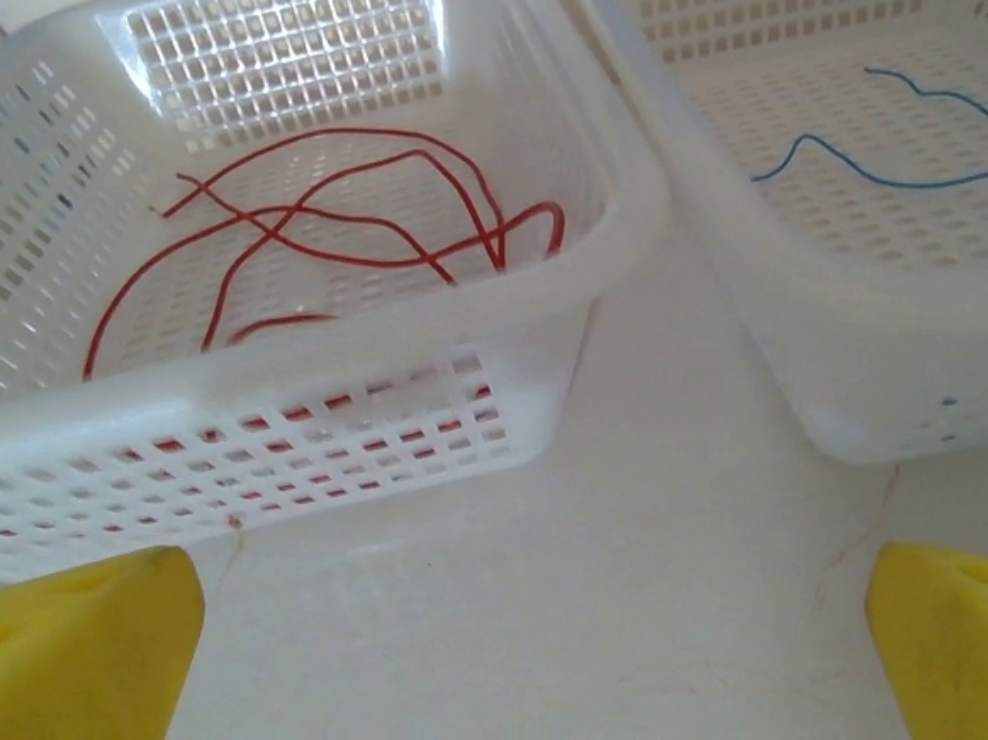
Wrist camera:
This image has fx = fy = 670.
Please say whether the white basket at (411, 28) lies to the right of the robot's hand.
No
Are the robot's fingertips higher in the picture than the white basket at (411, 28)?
No.
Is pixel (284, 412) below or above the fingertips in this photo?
In the photo, pixel (284, 412) is above the fingertips.
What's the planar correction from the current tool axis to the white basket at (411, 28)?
Move the gripper 6.9 cm to the left and 6.4 cm up.
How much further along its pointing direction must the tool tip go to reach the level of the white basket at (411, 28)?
About 36.3 cm along the axis.
